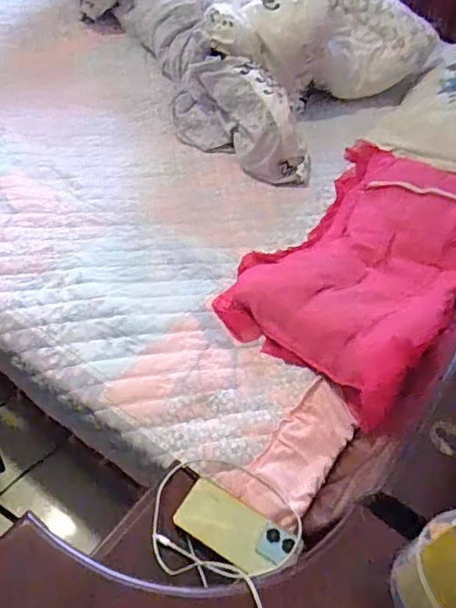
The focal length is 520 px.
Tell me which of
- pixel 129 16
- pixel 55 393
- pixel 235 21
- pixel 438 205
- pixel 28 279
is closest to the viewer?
pixel 55 393

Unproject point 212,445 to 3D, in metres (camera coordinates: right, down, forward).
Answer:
(-0.026, 0.224, 0.817)

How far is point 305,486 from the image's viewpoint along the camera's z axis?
0.781 meters

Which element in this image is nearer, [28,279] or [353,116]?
[28,279]

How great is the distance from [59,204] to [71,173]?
0.131 metres

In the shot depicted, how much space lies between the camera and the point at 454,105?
4.542 feet

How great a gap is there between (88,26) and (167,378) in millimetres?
1418

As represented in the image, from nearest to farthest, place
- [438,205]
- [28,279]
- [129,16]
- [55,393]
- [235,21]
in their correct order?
[55,393] → [28,279] → [438,205] → [235,21] → [129,16]

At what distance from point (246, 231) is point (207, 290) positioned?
209 millimetres

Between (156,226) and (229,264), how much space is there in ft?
0.659

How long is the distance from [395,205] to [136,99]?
81.2cm

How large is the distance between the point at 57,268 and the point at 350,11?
1.144m

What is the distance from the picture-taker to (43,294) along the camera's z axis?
0.985m

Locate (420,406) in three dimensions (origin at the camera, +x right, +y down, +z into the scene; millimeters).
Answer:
(276, 150, 766)

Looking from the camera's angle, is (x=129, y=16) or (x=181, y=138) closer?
(x=181, y=138)

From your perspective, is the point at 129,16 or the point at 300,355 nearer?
the point at 300,355

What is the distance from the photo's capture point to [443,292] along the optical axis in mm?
970

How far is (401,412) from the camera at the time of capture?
2.548ft

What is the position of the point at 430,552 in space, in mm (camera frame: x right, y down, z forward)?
(154, 191, 403)

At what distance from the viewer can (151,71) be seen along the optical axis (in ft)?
5.080

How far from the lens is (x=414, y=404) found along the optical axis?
77.0 centimetres

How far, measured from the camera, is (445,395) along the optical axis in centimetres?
75.5

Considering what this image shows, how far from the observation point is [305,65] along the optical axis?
4.582ft
